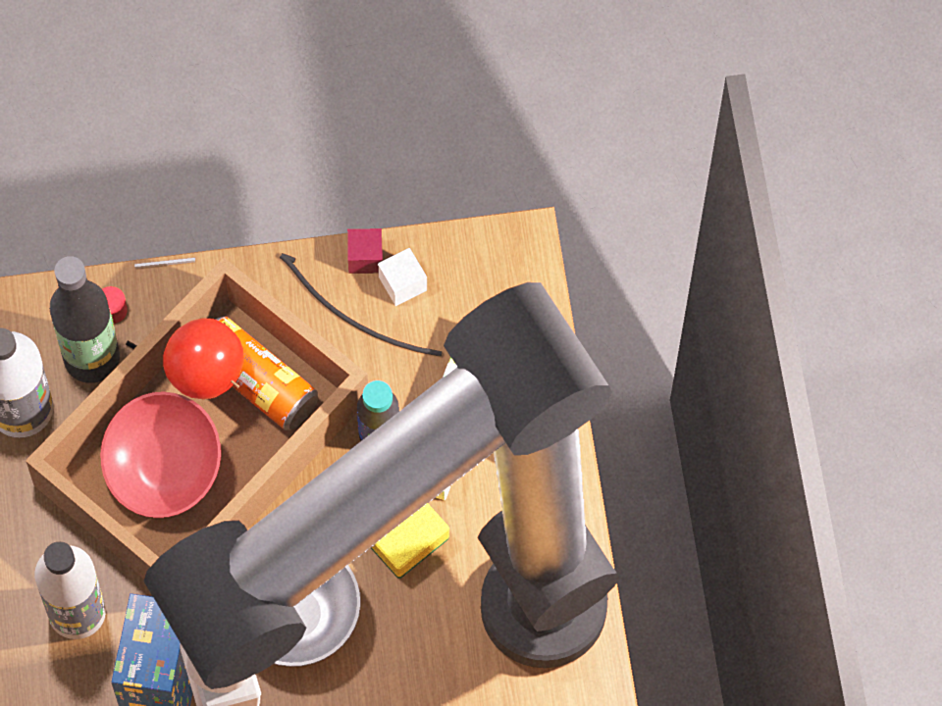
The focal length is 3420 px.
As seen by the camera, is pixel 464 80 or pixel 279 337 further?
pixel 464 80

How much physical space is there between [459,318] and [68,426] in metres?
0.44

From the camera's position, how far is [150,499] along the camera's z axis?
11.619 ft

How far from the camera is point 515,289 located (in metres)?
2.82

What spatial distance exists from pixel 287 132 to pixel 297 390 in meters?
0.97

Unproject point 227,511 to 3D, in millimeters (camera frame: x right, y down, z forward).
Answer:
(-247, 161, 3471)

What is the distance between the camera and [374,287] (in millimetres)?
3646

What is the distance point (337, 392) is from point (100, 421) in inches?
9.91

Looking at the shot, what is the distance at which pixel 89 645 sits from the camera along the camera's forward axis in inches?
137.59

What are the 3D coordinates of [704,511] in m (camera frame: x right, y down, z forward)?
(0.280, 0.190, 4.112)

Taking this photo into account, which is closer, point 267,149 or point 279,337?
point 279,337

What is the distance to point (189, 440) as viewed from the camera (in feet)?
11.64

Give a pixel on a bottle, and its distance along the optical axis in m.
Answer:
[70, 590], 3.372 m

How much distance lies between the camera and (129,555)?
3.48m

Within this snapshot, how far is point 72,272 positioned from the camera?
11.150 feet

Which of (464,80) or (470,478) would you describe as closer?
(470,478)

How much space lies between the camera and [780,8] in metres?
4.52

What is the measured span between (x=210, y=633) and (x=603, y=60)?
178.7 centimetres
